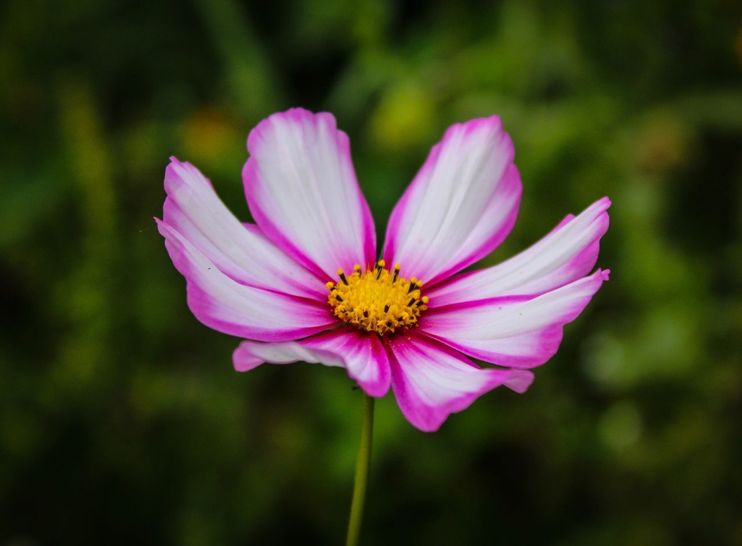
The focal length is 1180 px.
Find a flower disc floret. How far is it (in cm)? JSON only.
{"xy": [377, 299], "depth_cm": 19.2}
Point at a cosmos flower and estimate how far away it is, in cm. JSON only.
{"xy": [391, 294], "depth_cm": 19.3}
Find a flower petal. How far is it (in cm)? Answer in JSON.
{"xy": [512, 324], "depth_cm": 17.5}
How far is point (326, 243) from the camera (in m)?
0.201
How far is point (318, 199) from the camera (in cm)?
20.0
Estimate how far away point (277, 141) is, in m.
0.197
